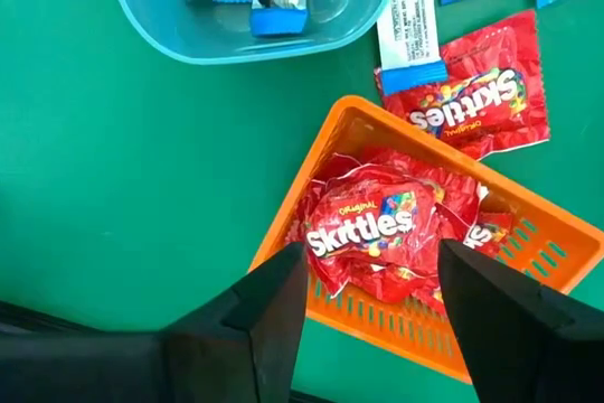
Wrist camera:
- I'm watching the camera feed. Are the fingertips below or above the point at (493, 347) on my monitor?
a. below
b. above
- b
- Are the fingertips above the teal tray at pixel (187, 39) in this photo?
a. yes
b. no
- b
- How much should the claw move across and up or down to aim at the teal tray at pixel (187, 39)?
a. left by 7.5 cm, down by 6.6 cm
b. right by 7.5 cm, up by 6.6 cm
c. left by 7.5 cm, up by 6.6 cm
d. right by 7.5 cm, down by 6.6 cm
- c
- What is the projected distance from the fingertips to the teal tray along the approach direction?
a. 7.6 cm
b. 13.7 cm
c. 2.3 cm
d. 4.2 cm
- a
